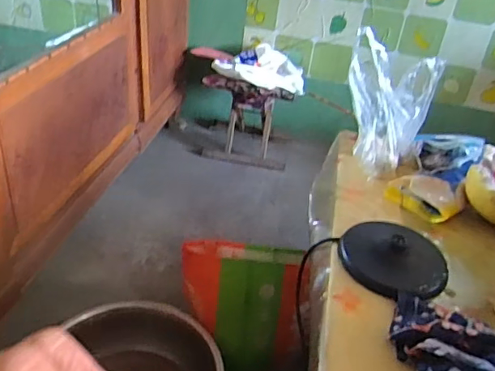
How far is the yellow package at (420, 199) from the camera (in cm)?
84.3
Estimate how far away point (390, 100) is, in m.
0.84
